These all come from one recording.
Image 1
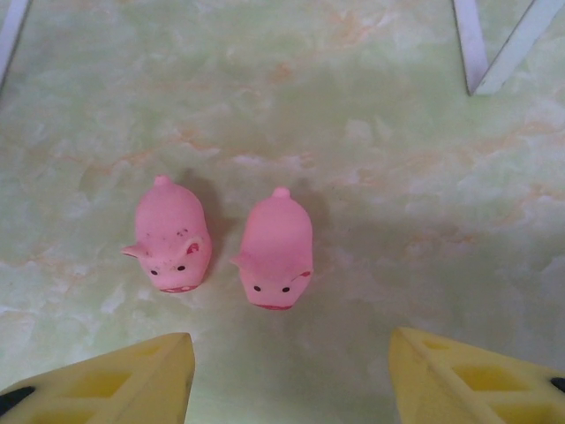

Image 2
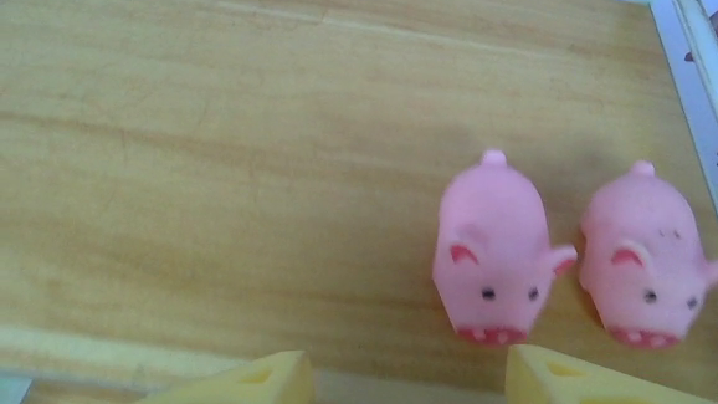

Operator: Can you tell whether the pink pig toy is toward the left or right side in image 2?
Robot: right
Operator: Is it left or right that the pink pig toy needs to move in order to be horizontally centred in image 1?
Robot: right
